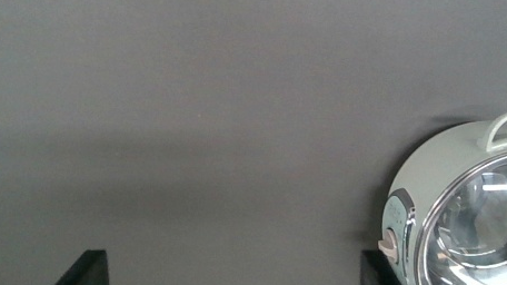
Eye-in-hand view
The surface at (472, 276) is seventy millimetres above the table.
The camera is five hundred forty-two millimetres above the table.
